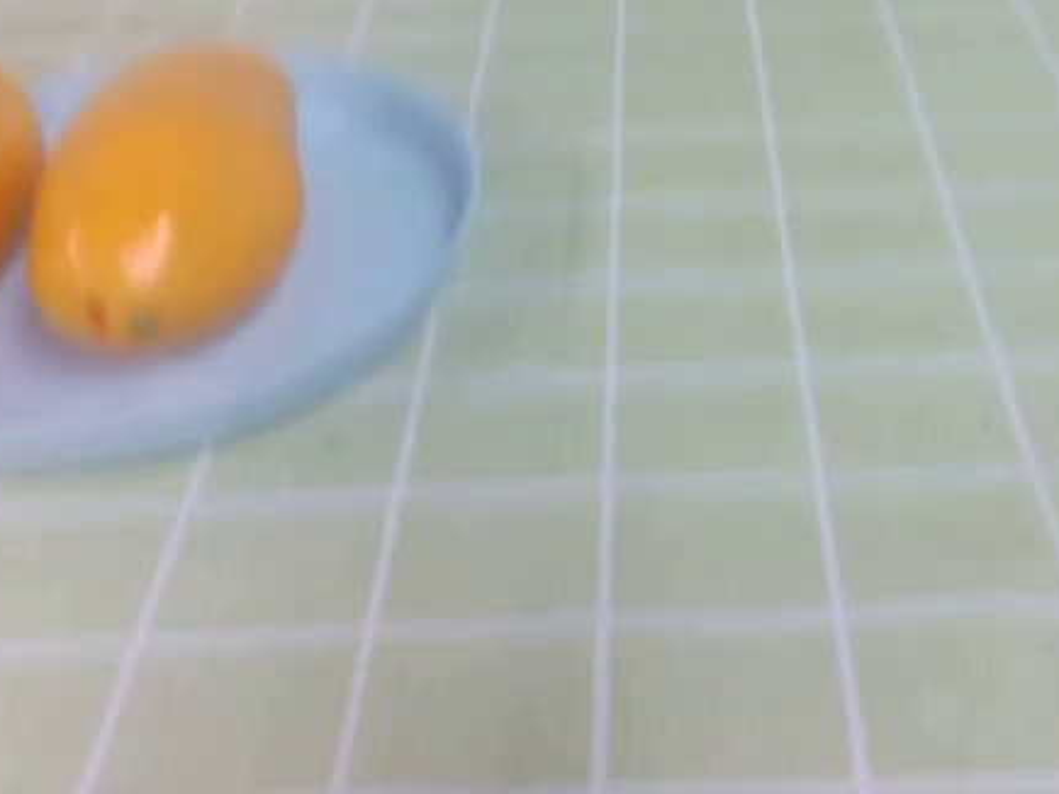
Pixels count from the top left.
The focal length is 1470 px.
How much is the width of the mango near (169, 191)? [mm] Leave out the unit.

70

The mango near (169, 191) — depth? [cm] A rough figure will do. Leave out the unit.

39

